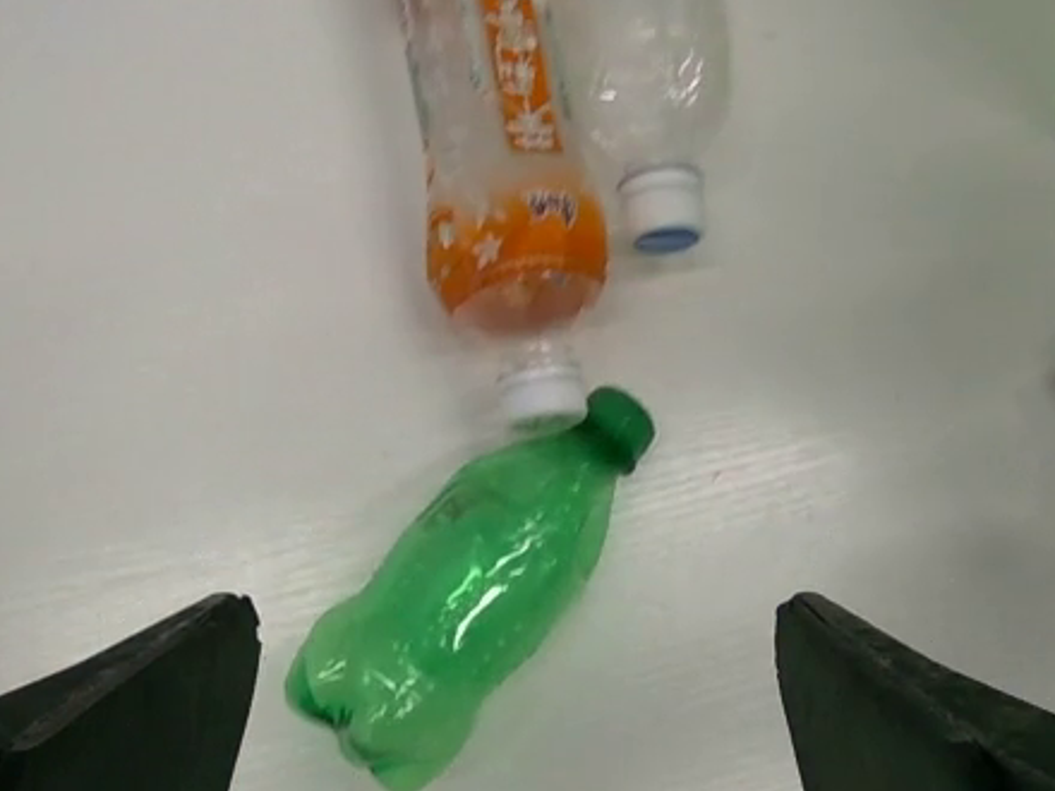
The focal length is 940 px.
(1) Measuring distance in pixels from the image's bottom edge, which of the orange bottle at pixel [492, 130] or the green bottle at pixel [466, 624] is closer?
Options: the green bottle | the orange bottle
Solution: the green bottle
(2) If a waterline drawn on the image rose steadily from its bottom edge, which of the orange bottle at pixel [492, 130] or the green bottle at pixel [466, 624] would it reach last?
Options: the orange bottle | the green bottle
Solution: the orange bottle
